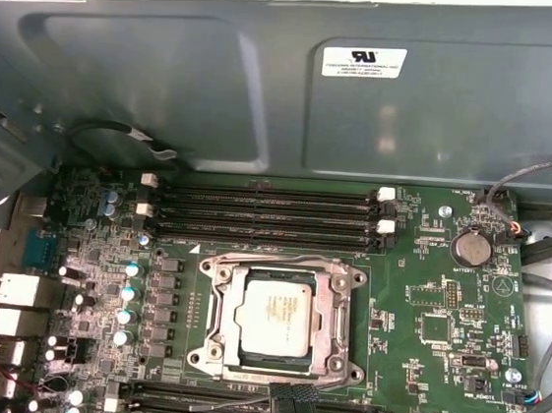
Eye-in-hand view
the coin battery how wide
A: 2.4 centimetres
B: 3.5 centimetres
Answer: A
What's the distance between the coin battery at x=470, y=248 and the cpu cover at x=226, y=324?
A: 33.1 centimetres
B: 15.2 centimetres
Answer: B
